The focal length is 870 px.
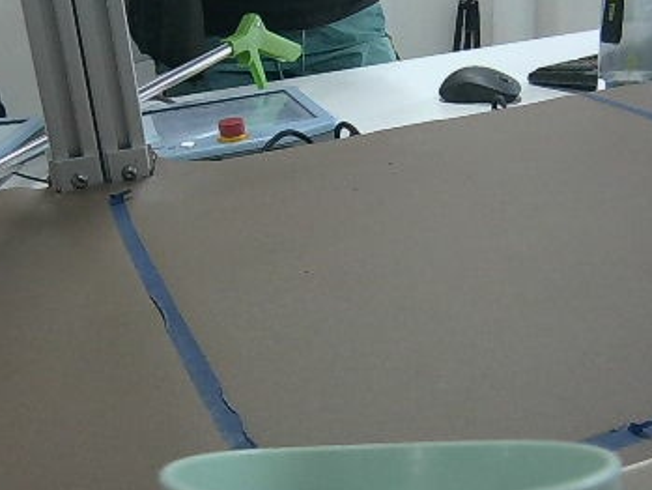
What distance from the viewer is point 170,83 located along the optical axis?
108.4cm

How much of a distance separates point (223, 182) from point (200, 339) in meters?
0.224

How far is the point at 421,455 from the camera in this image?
177 millimetres

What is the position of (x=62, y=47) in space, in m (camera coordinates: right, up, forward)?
(-0.166, 0.124, 0.550)

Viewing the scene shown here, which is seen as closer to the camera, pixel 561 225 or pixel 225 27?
pixel 561 225

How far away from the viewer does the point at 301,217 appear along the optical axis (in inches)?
20.68

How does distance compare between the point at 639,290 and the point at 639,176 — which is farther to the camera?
the point at 639,176

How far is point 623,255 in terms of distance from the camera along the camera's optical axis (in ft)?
1.456

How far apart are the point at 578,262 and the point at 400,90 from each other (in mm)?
839

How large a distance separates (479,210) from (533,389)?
19.6 cm

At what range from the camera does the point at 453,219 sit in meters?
0.504

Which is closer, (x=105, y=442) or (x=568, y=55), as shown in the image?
(x=105, y=442)

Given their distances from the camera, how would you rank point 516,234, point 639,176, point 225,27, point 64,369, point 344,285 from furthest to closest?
point 225,27, point 639,176, point 516,234, point 344,285, point 64,369

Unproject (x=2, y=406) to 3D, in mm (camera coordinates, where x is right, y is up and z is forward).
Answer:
(-132, -66, 354)

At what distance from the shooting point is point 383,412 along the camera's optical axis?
0.329 meters

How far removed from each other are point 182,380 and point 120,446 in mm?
46

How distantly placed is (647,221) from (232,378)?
256 mm

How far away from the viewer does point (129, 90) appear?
0.576m

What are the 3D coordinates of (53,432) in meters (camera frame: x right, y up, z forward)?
(-0.105, -0.072, 0.334)

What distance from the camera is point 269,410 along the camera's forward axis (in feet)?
1.105

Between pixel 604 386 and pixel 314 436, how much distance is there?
11.4 centimetres

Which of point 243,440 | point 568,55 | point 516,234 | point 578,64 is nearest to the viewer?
point 243,440

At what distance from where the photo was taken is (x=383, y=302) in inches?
16.35
